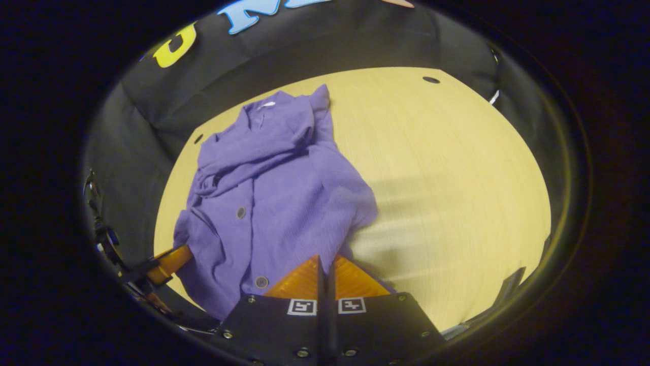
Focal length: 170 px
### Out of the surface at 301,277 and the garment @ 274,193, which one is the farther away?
The garment @ 274,193

